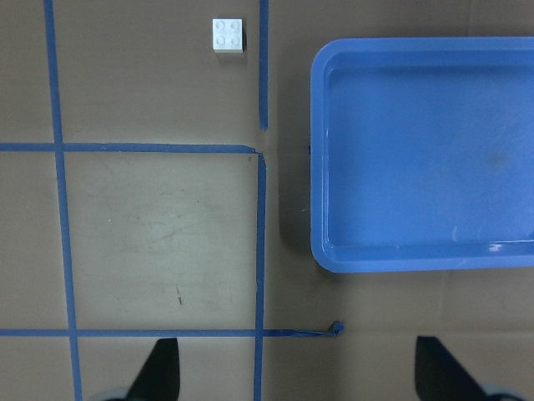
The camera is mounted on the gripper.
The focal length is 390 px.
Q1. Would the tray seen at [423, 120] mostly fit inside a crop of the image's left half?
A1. No

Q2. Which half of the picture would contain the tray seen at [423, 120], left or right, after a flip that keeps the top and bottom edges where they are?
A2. Left

